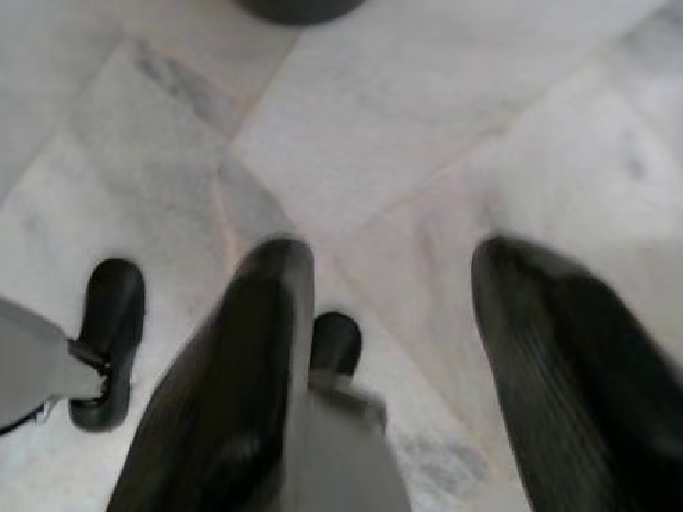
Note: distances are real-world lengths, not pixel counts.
Query: What's the as-the-crow-flies distance from pixel (x=390, y=358) to pixel (x=75, y=154)?
Result: 46.0 centimeters
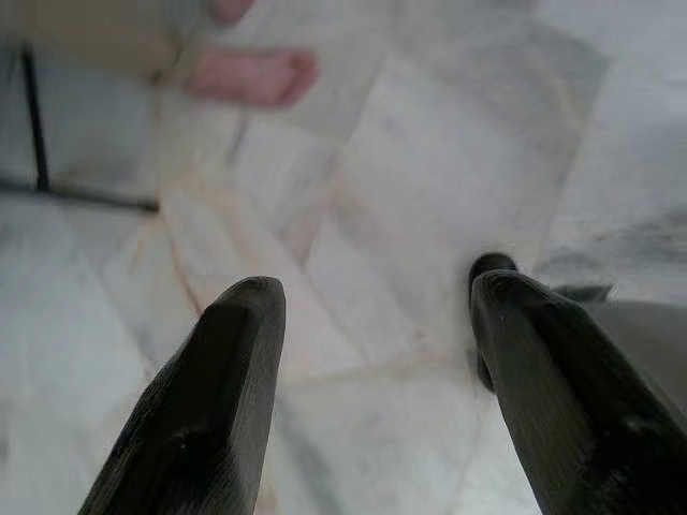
Query: What's the as-the-crow-flies distance from pixel (x=446, y=69) to pixel (x=33, y=440)?
Result: 102.2 centimeters
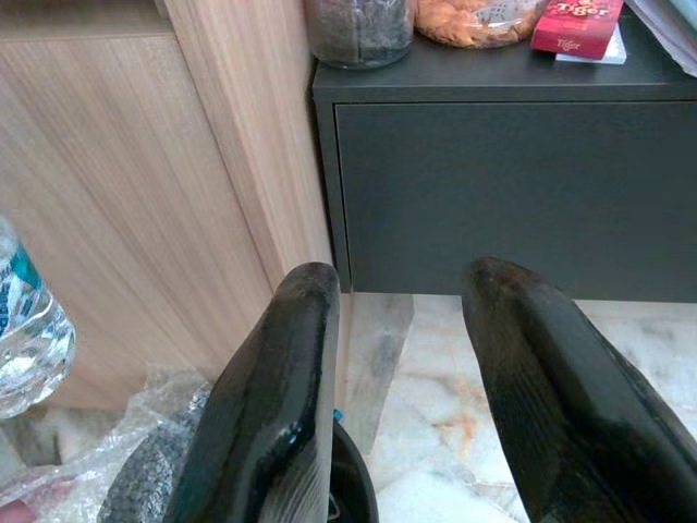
Query: What's the as-the-crow-flies distance from pixel (x=395, y=376) to pixel (x=354, y=233)?
Result: 30.5 centimeters
